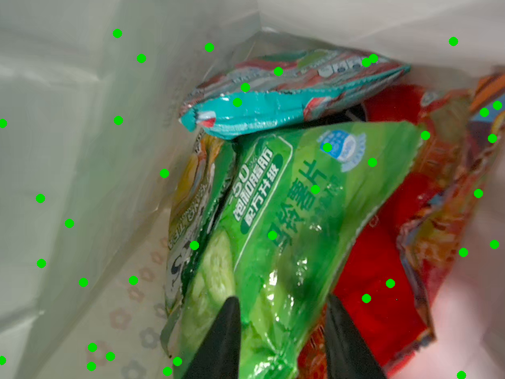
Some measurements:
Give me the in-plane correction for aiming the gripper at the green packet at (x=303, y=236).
1.1 cm right; 1.6 cm up.
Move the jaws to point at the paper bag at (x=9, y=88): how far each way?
6.0 cm left; 7.2 cm up.
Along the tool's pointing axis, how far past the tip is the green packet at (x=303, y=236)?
1.7 cm.
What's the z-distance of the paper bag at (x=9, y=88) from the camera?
6.2 cm.
